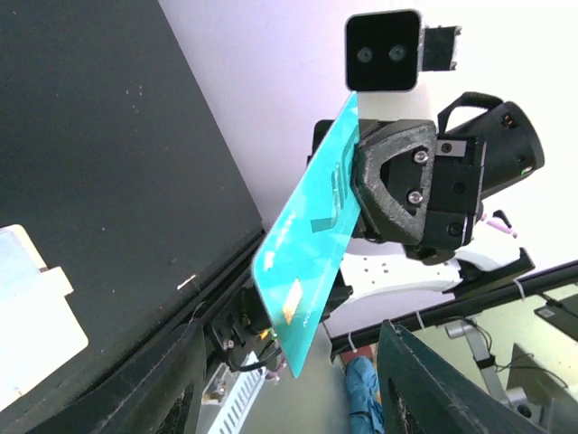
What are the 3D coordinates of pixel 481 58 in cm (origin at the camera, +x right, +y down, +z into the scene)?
(35.0, -29.4, 63.9)

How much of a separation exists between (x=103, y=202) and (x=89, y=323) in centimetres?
12.0

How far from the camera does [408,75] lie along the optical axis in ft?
0.651

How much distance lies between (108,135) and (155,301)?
0.621 feet

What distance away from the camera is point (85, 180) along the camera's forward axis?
332 mm

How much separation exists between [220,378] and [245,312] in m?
0.105

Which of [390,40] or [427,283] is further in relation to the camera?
[427,283]

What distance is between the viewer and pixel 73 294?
277mm

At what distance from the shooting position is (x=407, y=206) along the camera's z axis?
181 mm

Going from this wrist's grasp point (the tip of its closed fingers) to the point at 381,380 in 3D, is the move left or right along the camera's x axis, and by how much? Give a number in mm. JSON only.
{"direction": "right", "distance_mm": 23}

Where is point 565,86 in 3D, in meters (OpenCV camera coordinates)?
(0.490, -0.237, 0.623)

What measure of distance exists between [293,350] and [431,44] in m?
0.179

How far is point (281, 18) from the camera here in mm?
697

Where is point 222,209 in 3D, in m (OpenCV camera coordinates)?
(-0.109, -0.017, 0.576)

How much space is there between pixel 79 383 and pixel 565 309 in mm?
886

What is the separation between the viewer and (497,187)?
0.259 metres

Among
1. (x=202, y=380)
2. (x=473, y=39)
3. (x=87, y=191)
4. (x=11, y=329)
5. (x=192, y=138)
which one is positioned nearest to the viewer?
(x=202, y=380)

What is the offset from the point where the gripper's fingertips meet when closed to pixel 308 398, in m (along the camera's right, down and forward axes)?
(0.031, 0.267, 0.499)

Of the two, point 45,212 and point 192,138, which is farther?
point 192,138

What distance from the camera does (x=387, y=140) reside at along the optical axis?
0.483 feet

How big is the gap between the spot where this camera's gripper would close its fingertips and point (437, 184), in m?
0.142

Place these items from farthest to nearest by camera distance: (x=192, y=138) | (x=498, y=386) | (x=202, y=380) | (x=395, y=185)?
(x=498, y=386), (x=192, y=138), (x=395, y=185), (x=202, y=380)

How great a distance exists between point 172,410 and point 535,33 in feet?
2.605

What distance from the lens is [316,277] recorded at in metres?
0.104

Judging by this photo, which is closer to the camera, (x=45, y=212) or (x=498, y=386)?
(x=45, y=212)

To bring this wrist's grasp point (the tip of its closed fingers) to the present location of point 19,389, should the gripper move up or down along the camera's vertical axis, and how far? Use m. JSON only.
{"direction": "down", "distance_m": 0.069}

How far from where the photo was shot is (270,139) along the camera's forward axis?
756 millimetres
